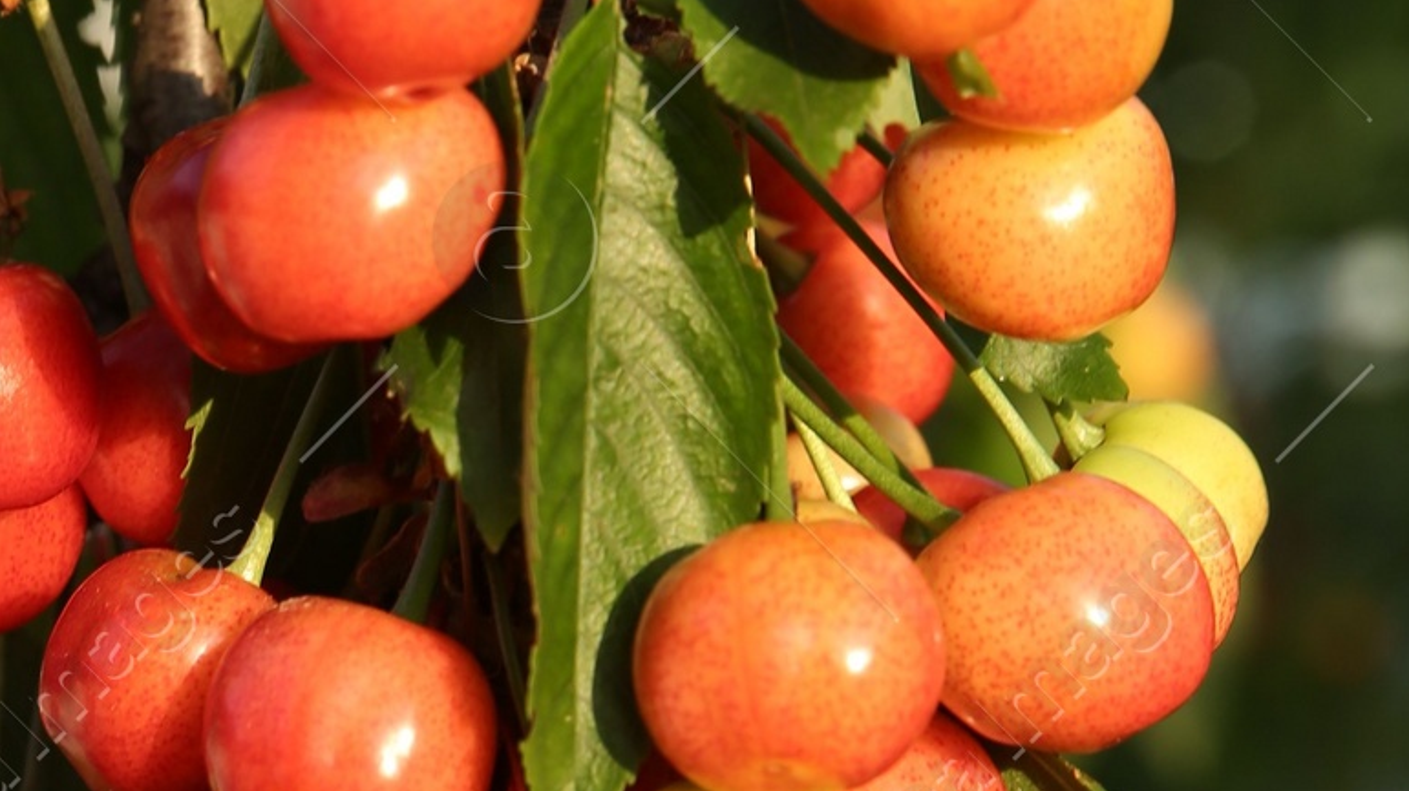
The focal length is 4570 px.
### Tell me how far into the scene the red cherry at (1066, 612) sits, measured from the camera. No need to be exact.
300 mm

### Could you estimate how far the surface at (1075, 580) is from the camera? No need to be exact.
300 mm

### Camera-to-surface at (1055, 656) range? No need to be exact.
301 mm

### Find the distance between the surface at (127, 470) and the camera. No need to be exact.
326 mm

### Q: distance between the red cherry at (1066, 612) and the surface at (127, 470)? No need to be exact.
67 mm

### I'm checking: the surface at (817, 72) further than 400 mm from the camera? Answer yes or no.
no

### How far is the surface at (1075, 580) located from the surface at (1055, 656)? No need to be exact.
5 mm

